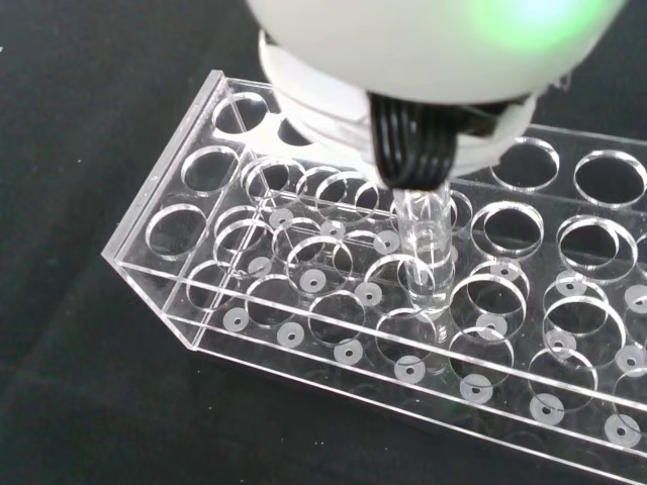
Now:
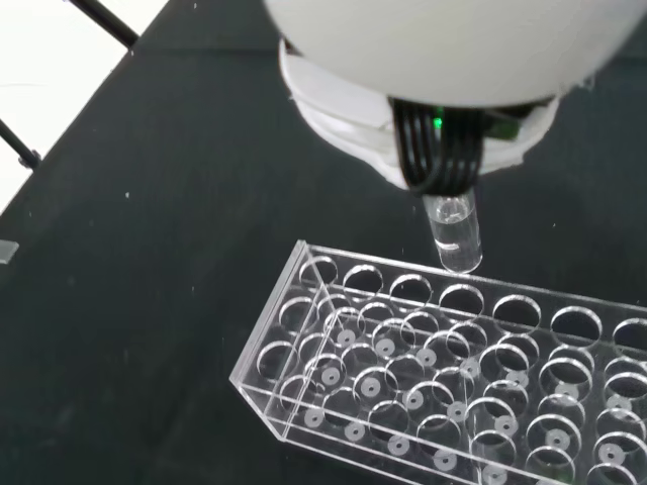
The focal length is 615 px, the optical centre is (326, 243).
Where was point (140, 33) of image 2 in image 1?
out of view
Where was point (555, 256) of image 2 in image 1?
[552, 116]
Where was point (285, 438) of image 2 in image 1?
[197, 346]
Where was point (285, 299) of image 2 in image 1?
[192, 148]
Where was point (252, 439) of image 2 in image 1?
[153, 349]
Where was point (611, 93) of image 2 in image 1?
out of view
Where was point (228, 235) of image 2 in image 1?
[129, 97]
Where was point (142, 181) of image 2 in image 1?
[18, 32]
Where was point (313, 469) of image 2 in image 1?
[235, 385]
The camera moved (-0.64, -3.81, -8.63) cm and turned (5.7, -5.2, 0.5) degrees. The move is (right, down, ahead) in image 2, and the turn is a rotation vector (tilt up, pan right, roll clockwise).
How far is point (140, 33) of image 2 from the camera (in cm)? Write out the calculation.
Same point in image 1: out of view, so can't triangulate
Estimated depth ≈ 63.2 cm
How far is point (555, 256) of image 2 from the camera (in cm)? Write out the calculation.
Same point in image 1: (552, 116)
Lens distortion: small
Corrected for the turn = (552, 116) rotated by (-5.7, 5.2, -0.5) degrees = (613, 173)
Parallax in y = 173 − 256 = -83 px
Pixels from centre = 173 − 243 = -70 px
Depth = (focal length × move down − pixels from centre × move ahead) ÷ parallax = (615 × (-3.81) − (-70) × (-8.63)) ÷ (-83) = (-2343.15 − 604.1) ÷ (-83) = -2947.25 ÷ (-83) = 35.5 cm
